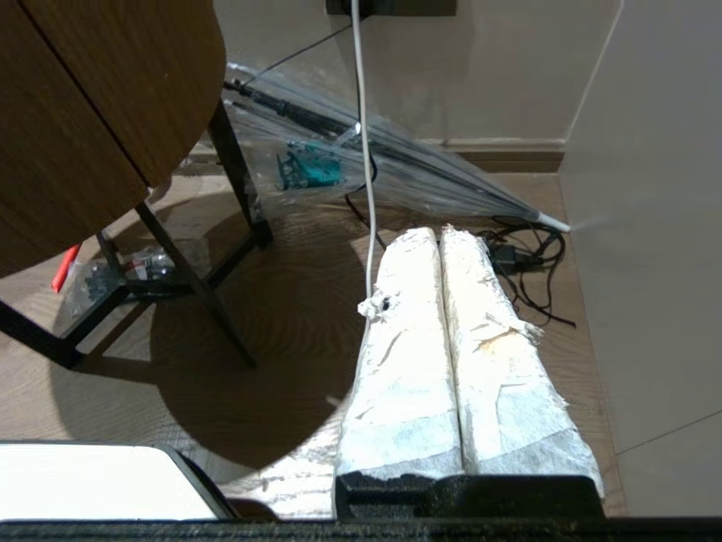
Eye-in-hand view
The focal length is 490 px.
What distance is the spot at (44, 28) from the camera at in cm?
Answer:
around 25.9 cm
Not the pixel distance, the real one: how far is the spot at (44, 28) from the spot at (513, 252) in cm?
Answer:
around 71.7 cm
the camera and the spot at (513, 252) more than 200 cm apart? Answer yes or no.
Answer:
no
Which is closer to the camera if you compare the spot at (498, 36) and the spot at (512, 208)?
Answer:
the spot at (498, 36)
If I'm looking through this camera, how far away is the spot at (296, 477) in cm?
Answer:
around 70.1 cm
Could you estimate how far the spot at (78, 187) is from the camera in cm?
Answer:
around 32.7 cm
